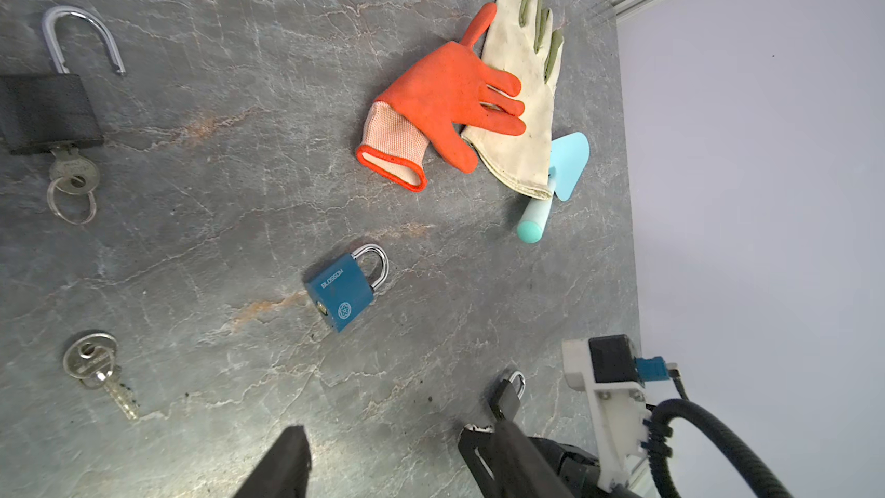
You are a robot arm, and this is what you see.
Question: Planning a pinch grasp: is the blue padlock at (341, 291) narrower than the 2 centimetres finger gap? Yes or no?
Answer: no

Question: For this image, determine the depth of the blue padlock at (341, 291).
Answer: The camera is 22.7 centimetres from the blue padlock at (341, 291).

Question: Need the farther of the black padlock at (507, 397) and the cream glove at (524, 42) from the camera.
Answer: The cream glove.

